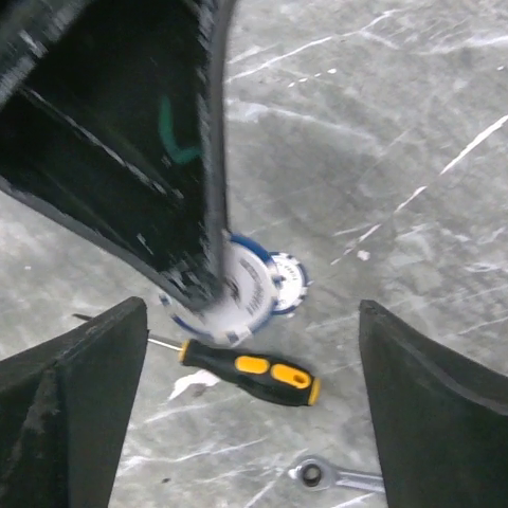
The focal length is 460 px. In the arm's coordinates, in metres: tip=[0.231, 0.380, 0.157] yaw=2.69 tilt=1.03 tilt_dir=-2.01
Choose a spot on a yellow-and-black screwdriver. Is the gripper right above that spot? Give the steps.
Yellow-and-black screwdriver: at (265, 375)
Going straight down, the gripper lands at: (268, 318)
Offset right in the picture ≈ -0.001 m
Offset up in the picture ≈ -0.033 m
Picture right, in the arm's axes = (cos(yaw), sin(yaw)) = (cos(2.69), sin(2.69)) = (-0.900, 0.436)
Picture up, in the arm's axes = (-sin(yaw), cos(yaw)) = (-0.436, -0.900)
Move = offset right × picture right + offset up × picture up = -0.001 × (-0.900, 0.436) + (-0.033) × (-0.436, -0.900) = (0.015, 0.029) m
New position = tip + move = (0.231, 0.380) + (0.015, 0.029) = (0.246, 0.409) m
Distance to move = √(0.015² + 0.029²) = 0.033 m
Lined up (within 0.02 m)? 0.033 ≥ 0.02, so no
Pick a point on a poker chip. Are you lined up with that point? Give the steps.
Poker chip: at (292, 274)
Going straight down, the gripper lands at: (268, 318)
Offset right in the picture ≈ 0.016 m
Offset up in the picture ≈ 0.028 m
Picture right, in the arm's axes = (cos(yaw), sin(yaw)) = (cos(2.69), sin(2.69)) = (-0.900, 0.436)
Picture up, in the arm's axes = (-sin(yaw), cos(yaw)) = (-0.436, -0.900)
Move = offset right × picture right + offset up × picture up = 0.016 × (-0.900, 0.436) + 0.028 × (-0.436, -0.900) = (-0.027, -0.018) m
New position = tip + move = (0.231, 0.380) + (-0.027, -0.018) = (0.204, 0.362) m
Distance to move = √((-0.027)² + (-0.018)²) = 0.032 m
Lined up (within 0.02 m)? 0.032 ≥ 0.02, so no
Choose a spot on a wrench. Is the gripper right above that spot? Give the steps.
Wrench: at (318, 475)
Going straight down, the gripper lands at: (268, 318)
Offset right in the picture ≈ 0.030 m
Offset up in the picture ≈ -0.094 m
Picture right, in the arm's axes = (cos(yaw), sin(yaw)) = (cos(2.69), sin(2.69)) = (-0.900, 0.436)
Picture up, in the arm's axes = (-sin(yaw), cos(yaw)) = (-0.436, -0.900)
Move = offset right × picture right + offset up × picture up = 0.030 × (-0.900, 0.436) + (-0.094) × (-0.436, -0.900) = (0.014, 0.098) m
New position = tip + move = (0.231, 0.380) + (0.014, 0.098) = (0.245, 0.478) m
Distance to move = √(0.014² + 0.098²) = 0.099 m
Lined up (within 0.02 m)? 0.099 ≥ 0.02, so no
